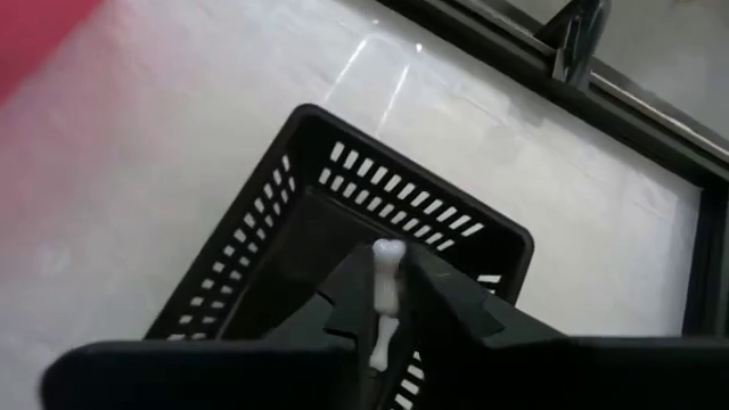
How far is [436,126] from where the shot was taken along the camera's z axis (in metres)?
0.220

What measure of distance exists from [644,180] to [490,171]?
4.47 inches

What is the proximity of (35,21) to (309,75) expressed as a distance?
12.3 cm

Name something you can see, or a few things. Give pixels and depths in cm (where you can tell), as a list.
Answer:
- white trinket (386,295)
- black basket (342,228): 18.9 cm

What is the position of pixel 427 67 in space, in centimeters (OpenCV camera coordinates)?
(4.0, -8.4, 22.9)

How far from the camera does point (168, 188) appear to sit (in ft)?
0.588

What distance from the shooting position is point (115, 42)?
191mm

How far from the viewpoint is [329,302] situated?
0.071 meters

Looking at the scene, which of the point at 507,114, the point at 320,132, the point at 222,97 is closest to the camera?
the point at 320,132

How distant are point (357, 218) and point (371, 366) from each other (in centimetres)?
7.1

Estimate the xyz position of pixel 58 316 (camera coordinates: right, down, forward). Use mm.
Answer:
(-130, 48, 157)

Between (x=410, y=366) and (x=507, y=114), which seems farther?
(x=507, y=114)

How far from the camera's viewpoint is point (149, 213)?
17.5 centimetres

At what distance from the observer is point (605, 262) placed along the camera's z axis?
0.222 meters

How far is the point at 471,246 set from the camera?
17.2 cm

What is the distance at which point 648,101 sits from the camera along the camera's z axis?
0.245m

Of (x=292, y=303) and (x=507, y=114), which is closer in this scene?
(x=292, y=303)

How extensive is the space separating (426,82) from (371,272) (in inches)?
6.66
